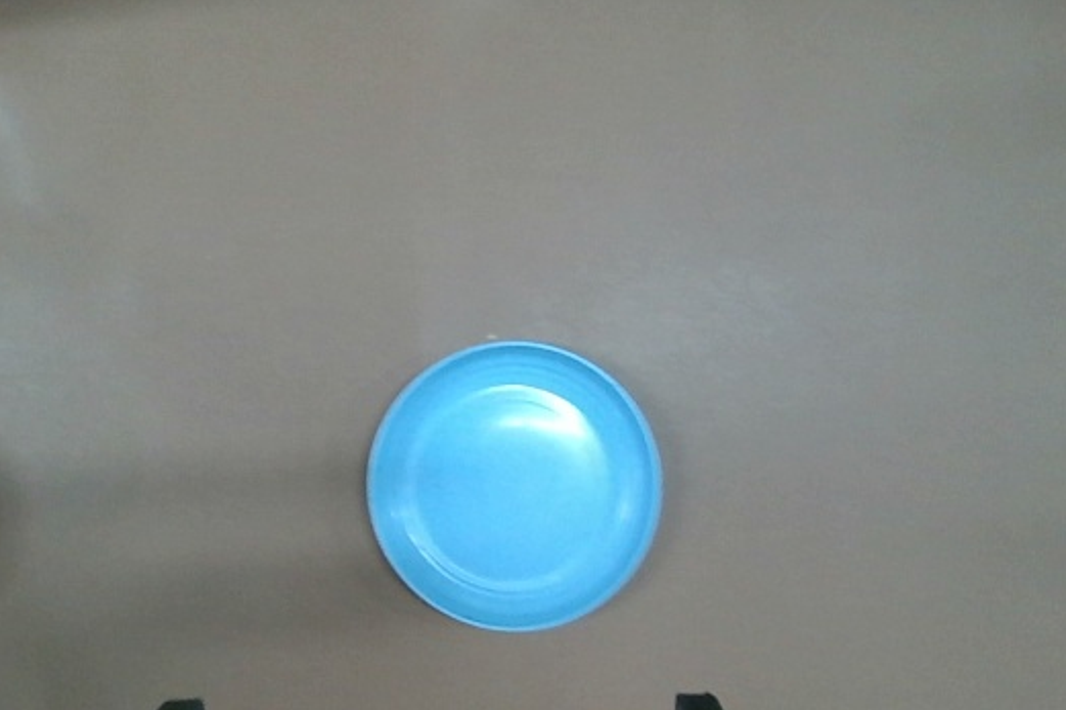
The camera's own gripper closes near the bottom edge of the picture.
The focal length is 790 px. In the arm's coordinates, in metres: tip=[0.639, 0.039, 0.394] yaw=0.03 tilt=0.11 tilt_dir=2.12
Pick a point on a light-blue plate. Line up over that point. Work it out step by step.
Light-blue plate: at (514, 477)
Going straight down, the gripper lands at: (505, 495)
Gap right in the picture ~ 0.007 m
Gap up in the picture ~ 0.012 m
Picture right, in the arm's axes = (cos(yaw), sin(yaw)) = (cos(0.03), sin(0.03)) = (1.000, 0.030)
Picture up, in the arm's axes = (-sin(yaw), cos(yaw)) = (-0.030, 1.000)
Move = gap right * picture right + gap up * picture up = 0.007 * (1.000, 0.030) + 0.012 * (-0.030, 1.000) = (0.007, 0.012) m
Target = tip + move = (0.639, 0.039) + (0.007, 0.012) = (0.646, 0.051) m
Length of the move = sqrt(0.007**2 + 0.012**2) = 0.014 m
Lined up before moving (within 0.02 m)? 0.014 < 0.02, so yes
